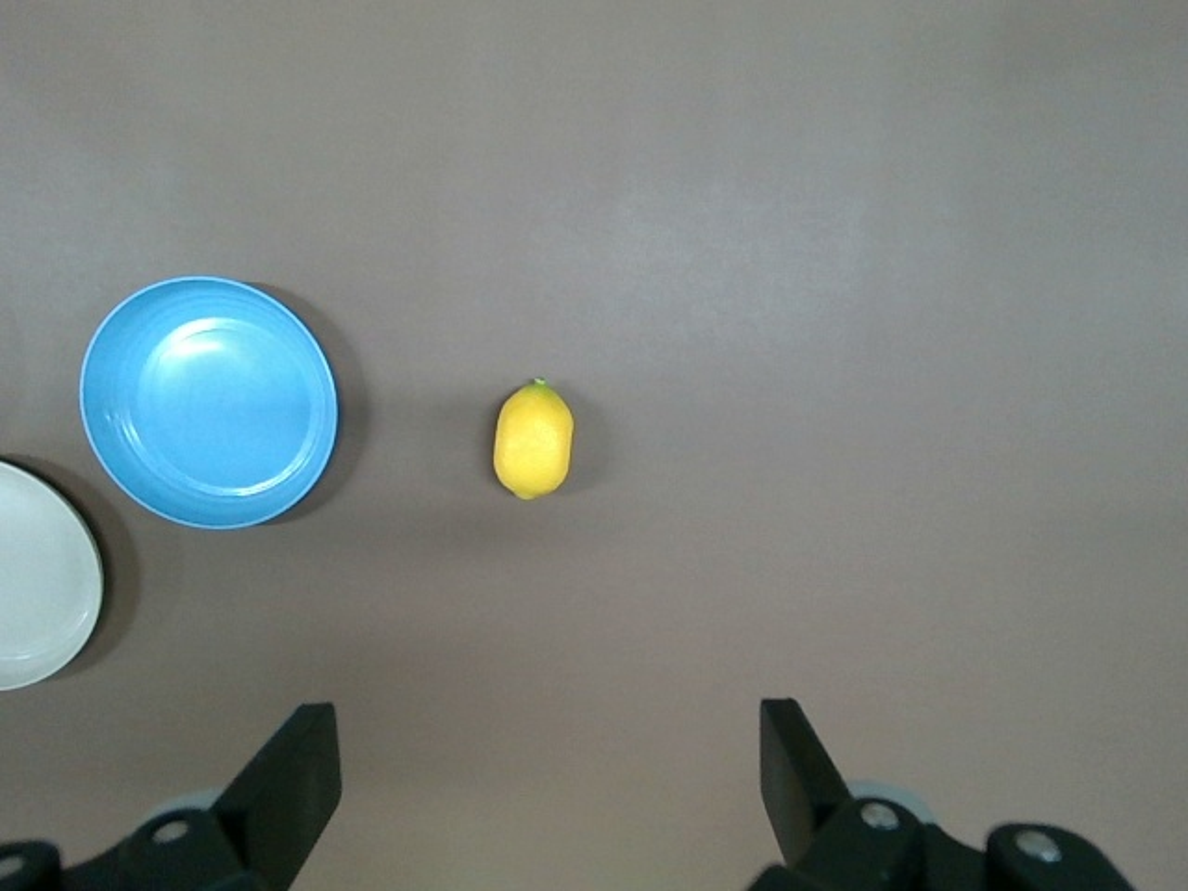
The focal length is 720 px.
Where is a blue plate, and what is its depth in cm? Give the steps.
Pixel: (208, 400)
Edges: (115, 309), (301, 495)
Size in the image = √((301 - 115)² + (495 - 309)²) = 263 px
Physical size ≈ 19.8 cm
Distance from the camera = focal length · physical size / size in the image = 720 · 19.8 / 263 = 54.2 cm
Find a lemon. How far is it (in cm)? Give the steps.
Pixel: (533, 431)
Edges: (527, 499), (539, 379)
Size in the image = √((539 - 527)² + (499 - 379)²) = 121 px
Physical size ≈ 9.2 cm
Distance from the camera = focal length · physical size / size in the image = 720 · 9.2 / 121 = 54.7 cm
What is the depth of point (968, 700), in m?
0.638
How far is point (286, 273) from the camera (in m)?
0.564
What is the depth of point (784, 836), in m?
0.133
